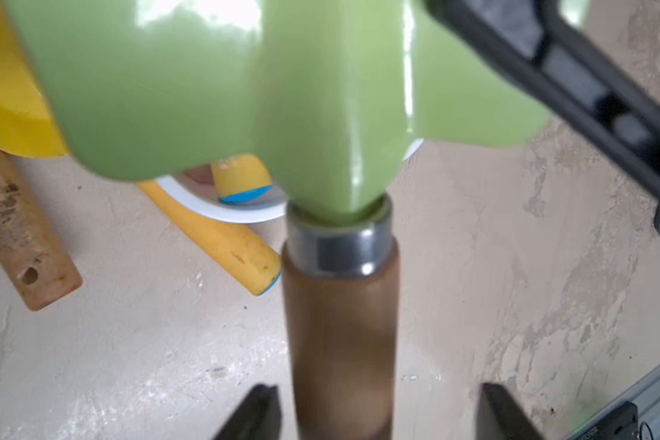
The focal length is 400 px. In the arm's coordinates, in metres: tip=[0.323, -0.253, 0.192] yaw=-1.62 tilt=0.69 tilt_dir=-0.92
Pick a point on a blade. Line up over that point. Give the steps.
Blade: at (200, 19)
Spot straight below the gripper: (241, 269)
Offset right in the image ≈ -0.041 m
Offset up in the image ≈ 0.070 m
Image right, in the arm's axes = (cos(yaw), sin(yaw)) = (cos(-1.62), sin(-1.62)) = (-0.049, -0.999)
Image up, in the arm's axes = (-sin(yaw), cos(yaw)) = (0.999, -0.049)
Move = offset right * image right + offset up * image up = -0.041 * (-0.049, -0.999) + 0.070 * (0.999, -0.049) = (0.072, 0.038) m
Target = tip + move = (0.323, -0.253) + (0.072, 0.038) = (0.395, -0.215) m
Distance to move = sqrt(0.072^2 + 0.038^2) = 0.081 m
Already lined up (within 0.02 m)? 0.081 >= 0.02, so no
